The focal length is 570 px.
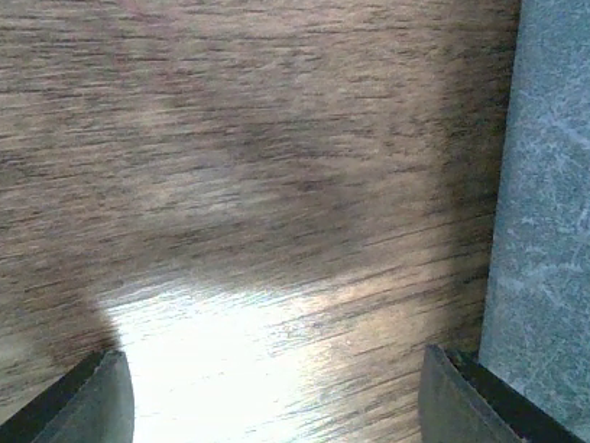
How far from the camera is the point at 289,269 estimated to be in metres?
0.107

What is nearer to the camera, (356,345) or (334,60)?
(334,60)

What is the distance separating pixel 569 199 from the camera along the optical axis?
86 mm

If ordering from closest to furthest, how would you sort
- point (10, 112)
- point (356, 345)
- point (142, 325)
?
point (10, 112)
point (142, 325)
point (356, 345)

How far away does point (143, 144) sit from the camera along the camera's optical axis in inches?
3.41

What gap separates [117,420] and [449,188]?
7.5 centimetres

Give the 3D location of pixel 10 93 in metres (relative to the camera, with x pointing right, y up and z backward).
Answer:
(-0.040, 0.018, -0.076)

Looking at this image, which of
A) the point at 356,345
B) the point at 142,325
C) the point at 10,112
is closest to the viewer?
the point at 10,112

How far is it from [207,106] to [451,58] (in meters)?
0.049

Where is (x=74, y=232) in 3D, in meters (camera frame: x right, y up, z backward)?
(-0.034, -0.002, -0.087)

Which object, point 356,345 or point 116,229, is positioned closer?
point 116,229

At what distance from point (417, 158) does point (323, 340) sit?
41 mm

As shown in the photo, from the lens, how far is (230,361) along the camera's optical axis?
0.108 meters

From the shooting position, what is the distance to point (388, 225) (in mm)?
113

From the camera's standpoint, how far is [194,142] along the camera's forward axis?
90 millimetres

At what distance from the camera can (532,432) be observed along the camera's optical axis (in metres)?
0.066

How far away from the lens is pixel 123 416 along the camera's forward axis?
0.306 feet

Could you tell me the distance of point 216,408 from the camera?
110 mm

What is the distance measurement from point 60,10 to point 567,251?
0.270ft

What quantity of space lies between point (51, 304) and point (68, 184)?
0.020m

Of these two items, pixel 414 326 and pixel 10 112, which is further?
pixel 414 326

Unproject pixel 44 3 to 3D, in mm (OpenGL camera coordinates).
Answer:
(-34, 30, -74)

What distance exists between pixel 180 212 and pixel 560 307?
62 millimetres
